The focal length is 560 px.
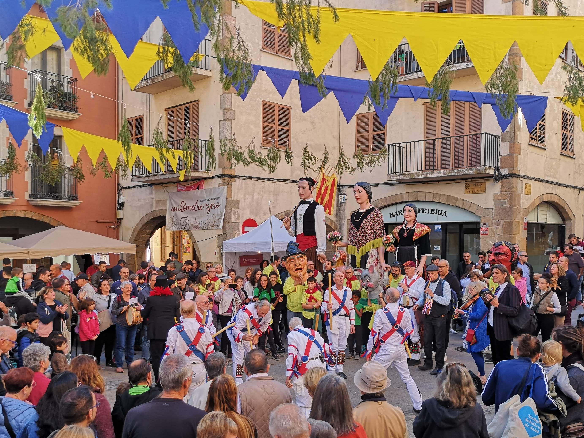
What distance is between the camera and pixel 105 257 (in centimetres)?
1396

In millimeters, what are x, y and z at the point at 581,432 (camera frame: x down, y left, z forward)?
(1523, -2064, 3965)

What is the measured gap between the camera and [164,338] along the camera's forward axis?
338 inches

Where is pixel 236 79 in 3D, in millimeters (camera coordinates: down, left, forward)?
(-1691, 683, 6917)

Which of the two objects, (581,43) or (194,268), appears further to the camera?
(194,268)

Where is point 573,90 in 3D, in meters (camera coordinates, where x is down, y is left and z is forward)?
(-1.70, -3.75, 7.62)

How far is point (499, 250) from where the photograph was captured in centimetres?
953

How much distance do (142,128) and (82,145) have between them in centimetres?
916

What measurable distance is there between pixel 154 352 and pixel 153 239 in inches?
632

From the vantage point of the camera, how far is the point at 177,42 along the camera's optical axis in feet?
19.2

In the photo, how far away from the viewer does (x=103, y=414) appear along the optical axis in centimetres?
378

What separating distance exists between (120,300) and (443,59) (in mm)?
6324

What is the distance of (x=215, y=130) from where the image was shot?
61.9 ft

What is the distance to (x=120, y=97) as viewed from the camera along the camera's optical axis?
2212 cm

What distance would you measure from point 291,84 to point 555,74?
28.3 feet

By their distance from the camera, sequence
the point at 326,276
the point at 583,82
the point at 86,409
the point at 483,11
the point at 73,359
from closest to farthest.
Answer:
the point at 86,409, the point at 73,359, the point at 583,82, the point at 326,276, the point at 483,11

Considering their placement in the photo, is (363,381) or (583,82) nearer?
(363,381)

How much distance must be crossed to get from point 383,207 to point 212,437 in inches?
697

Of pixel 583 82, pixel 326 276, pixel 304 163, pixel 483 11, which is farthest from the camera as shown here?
pixel 483 11

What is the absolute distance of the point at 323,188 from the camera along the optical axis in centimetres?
1486

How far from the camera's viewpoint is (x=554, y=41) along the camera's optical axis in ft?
20.4

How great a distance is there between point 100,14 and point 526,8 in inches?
587

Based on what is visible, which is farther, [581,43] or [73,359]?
[581,43]
